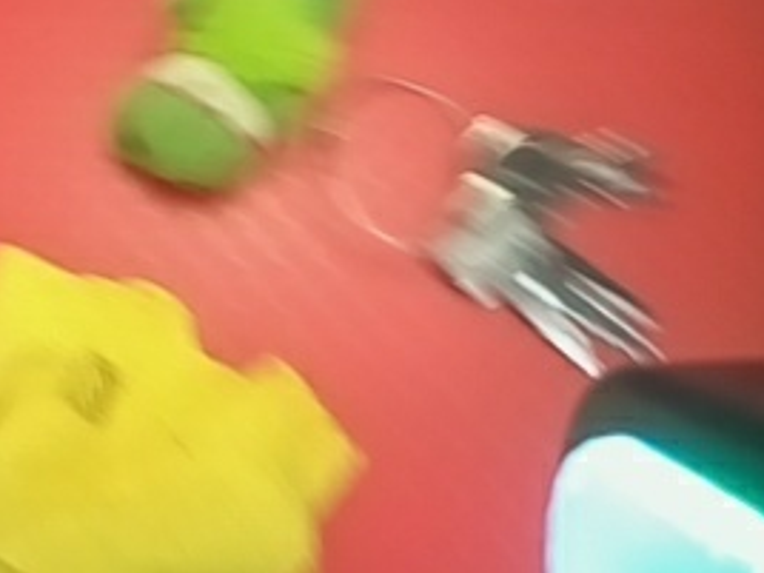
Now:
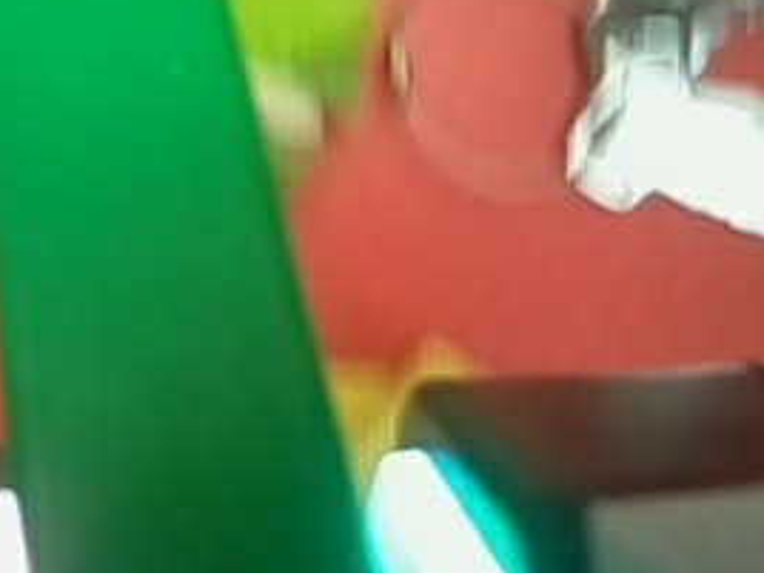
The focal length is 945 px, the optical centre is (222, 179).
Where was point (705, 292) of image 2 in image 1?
[525, 399]
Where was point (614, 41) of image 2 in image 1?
[506, 179]
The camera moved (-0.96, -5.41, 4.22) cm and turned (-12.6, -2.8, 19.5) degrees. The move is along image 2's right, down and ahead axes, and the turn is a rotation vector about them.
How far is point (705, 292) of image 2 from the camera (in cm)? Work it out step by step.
Same point in image 1: (525, 399)
Lens distortion: too large to triangulate
Estimated depth ≈ 21.2 cm
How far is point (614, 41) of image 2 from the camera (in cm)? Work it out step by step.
Same point in image 1: (506, 179)
Lens distortion: small
With the camera's turn undone = (506, 179) rotated by (12.6, 2.8, -19.5) degrees = (514, -139)
Parallax in y = -139 − 41 = -180 px
Pixels from centre = -139 − 179 = -318 px
Depth = (focal length × move down − pixels from centre × move ahead) ÷ parallax = (945 × (-5.41) − (-318) × 4.22) ÷ (-180) = (-5112.45 − (-1341.96)) ÷ (-180) = -3770.49 ÷ (-180) = 20.9 cm
